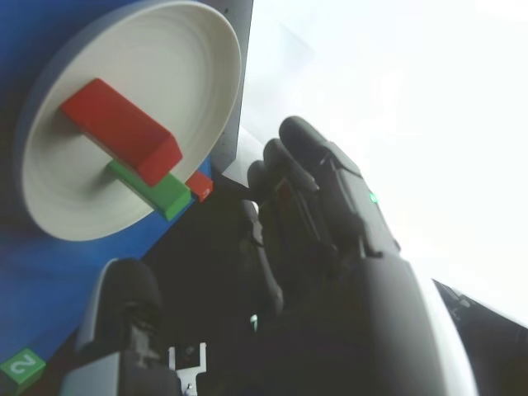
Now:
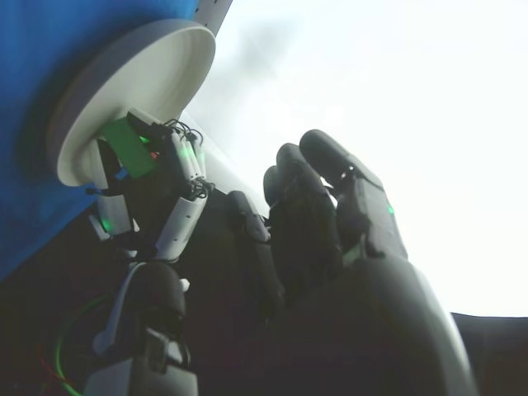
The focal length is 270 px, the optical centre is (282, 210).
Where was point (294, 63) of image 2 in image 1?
[358, 31]
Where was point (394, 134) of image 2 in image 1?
out of view
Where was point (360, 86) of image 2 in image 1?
[473, 37]
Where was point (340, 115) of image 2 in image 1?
[441, 91]
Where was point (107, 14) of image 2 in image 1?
[27, 15]
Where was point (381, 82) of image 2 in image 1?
[513, 21]
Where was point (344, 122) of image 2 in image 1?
[449, 101]
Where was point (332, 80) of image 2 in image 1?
[421, 40]
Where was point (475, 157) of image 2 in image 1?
out of view
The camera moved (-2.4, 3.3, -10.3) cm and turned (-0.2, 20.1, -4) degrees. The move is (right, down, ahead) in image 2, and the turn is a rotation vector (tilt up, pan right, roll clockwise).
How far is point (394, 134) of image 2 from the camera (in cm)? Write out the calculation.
Same point in image 1: out of view, so can't triangulate
Estimated depth ≈ 38.4 cm
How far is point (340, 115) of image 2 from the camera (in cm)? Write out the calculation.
Same point in image 1: (441, 91)
Lens distortion: small
Corrected for the turn = (441, 91) rotated by (0.2, -20.1, 4) degrees = (338, 112)
Disparity in y = 112 - 115 = -3 px, too small to triangulate
Estimated depth ≈ 38.8 cm
